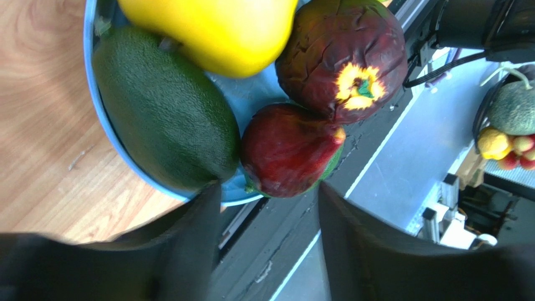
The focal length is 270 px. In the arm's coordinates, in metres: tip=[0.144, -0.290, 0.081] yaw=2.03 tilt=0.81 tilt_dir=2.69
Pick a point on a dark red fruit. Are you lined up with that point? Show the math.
Dark red fruit: at (292, 141)
Spot straight below the gripper: (269, 187)
Gap right in the picture ≈ 0.003 m
Gap up in the picture ≈ 0.030 m
Picture right, in the arm's axes = (cos(yaw), sin(yaw)) = (cos(2.03), sin(2.03)) = (-0.443, 0.896)
Picture up, in the arm's axes = (-sin(yaw), cos(yaw)) = (-0.896, -0.443)
Move = gap right × picture right + gap up × picture up = 0.003 × (-0.443, 0.896) + 0.030 × (-0.896, -0.443) = (-0.028, -0.011) m
New position = tip + move = (0.144, -0.290) + (-0.028, -0.011) = (0.116, -0.301) m
Distance to move = √((-0.028)² + (-0.011)²) = 0.030 m
Lined up (within 0.02 m)? 0.030 ≥ 0.02, so no
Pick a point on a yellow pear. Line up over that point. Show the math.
Yellow pear: at (231, 32)
Spot straight below the gripper: (269, 187)
Gap right in the picture ≈ -0.022 m
Gap up in the picture ≈ 0.078 m
Picture right, in the arm's axes = (cos(yaw), sin(yaw)) = (cos(2.03), sin(2.03)) = (-0.443, 0.896)
Picture up, in the arm's axes = (-sin(yaw), cos(yaw)) = (-0.896, -0.443)
Move = gap right × picture right + gap up × picture up = -0.022 × (-0.443, 0.896) + 0.078 × (-0.896, -0.443) = (-0.060, -0.054) m
New position = tip + move = (0.144, -0.290) + (-0.060, -0.054) = (0.084, -0.344) m
Distance to move = √((-0.060)² + (-0.054)²) = 0.081 m
Lined up before moving (within 0.02 m)? 0.081 ≥ 0.02, so no
